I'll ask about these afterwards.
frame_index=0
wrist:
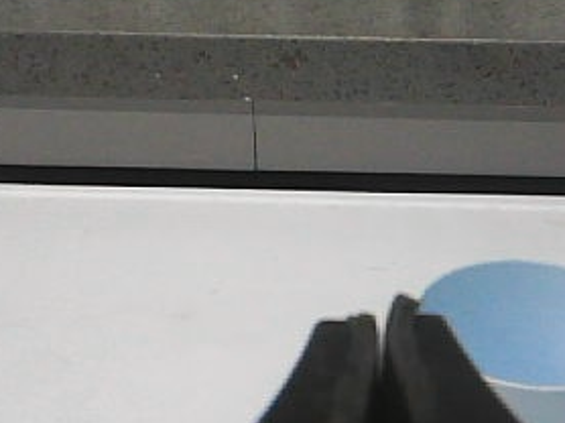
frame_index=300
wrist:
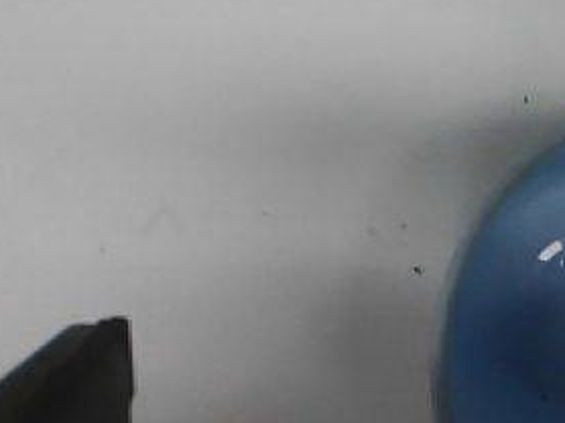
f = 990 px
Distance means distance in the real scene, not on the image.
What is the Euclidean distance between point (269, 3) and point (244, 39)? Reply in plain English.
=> About 0.9 centimeters, straight-line.
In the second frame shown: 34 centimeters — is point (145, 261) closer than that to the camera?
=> Yes
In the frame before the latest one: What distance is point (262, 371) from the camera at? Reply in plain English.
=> Looks like 43.9 centimeters.
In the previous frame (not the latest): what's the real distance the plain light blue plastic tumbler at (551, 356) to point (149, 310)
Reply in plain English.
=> ~20.4 centimeters
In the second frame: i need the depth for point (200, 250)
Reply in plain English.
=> Depth: 21.2 centimeters.
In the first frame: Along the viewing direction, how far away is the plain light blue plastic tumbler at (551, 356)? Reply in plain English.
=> 36.1 centimeters, roughly.
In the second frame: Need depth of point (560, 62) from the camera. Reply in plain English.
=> The depth is 20.5 centimeters.
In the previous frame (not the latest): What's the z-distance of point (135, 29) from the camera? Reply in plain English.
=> 57.1 centimeters.
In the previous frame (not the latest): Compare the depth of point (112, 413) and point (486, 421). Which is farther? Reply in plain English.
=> Point (112, 413) sits farther back.
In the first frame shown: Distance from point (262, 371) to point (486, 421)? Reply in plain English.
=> About 35.1 centimeters.
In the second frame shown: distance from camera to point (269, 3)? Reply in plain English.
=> Its depth is about 20.9 centimeters.
